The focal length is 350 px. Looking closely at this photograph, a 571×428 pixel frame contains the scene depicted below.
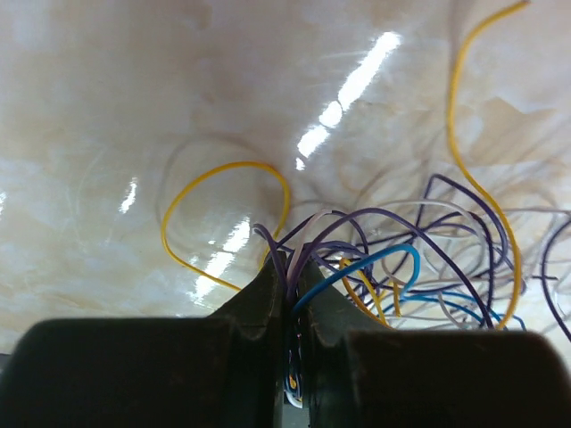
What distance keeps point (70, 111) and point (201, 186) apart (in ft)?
0.160

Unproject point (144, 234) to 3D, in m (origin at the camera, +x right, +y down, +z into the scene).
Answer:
(-0.062, 0.008, 0.149)

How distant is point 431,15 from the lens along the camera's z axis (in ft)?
0.339

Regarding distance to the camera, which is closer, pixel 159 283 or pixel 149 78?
pixel 149 78

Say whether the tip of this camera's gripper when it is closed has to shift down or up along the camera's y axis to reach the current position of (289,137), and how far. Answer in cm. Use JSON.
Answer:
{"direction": "up", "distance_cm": 4.7}

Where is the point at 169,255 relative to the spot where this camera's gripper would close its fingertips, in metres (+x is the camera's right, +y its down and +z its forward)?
(-0.056, 0.000, 0.010)

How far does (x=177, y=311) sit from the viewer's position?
7.49 inches

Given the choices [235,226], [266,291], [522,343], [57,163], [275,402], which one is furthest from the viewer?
[235,226]

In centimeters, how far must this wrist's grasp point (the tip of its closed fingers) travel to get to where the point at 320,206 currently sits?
2.6

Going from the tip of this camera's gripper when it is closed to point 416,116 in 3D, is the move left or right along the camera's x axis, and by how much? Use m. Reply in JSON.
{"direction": "right", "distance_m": 0.045}

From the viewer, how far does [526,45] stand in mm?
113

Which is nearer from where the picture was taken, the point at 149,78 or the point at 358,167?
the point at 149,78

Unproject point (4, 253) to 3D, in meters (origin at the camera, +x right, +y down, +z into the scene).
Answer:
(-0.121, 0.017, 0.146)

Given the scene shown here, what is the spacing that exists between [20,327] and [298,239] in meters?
0.156

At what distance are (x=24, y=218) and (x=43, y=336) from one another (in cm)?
13.0

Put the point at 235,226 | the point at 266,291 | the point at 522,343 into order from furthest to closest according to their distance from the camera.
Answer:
1. the point at 235,226
2. the point at 266,291
3. the point at 522,343

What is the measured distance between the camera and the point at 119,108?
0.363ft

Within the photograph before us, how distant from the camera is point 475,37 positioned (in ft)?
0.359

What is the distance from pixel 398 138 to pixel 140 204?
0.340ft

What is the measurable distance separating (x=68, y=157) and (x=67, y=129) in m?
0.011

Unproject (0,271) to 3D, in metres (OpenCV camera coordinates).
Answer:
(-0.129, 0.025, 0.153)

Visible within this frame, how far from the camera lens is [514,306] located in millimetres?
217

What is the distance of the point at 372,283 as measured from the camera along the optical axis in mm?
193

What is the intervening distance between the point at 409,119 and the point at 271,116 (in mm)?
50

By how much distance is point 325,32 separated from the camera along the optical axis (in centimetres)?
10.3

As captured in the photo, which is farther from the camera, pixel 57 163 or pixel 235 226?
pixel 235 226

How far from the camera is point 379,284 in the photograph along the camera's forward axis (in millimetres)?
192
